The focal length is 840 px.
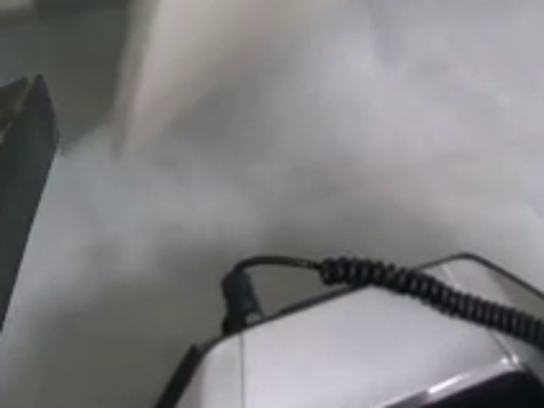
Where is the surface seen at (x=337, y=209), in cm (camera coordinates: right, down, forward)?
(7.1, 0.3, 89.3)

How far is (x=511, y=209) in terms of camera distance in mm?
971

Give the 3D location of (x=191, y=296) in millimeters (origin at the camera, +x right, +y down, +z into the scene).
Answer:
(-77, 87, 832)

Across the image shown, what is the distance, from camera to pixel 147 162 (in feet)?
2.703

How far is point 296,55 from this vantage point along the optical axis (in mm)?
890

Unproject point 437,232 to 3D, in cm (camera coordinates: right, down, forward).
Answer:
(18.5, 2.9, 93.3)

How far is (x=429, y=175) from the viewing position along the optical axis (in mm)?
934

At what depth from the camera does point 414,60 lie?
0.931m

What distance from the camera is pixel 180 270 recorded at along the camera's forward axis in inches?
32.71

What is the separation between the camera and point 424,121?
0.935 m

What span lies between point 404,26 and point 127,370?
0.467 metres

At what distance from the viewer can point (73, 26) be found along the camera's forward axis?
796mm

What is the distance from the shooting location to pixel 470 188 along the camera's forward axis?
95.3 cm
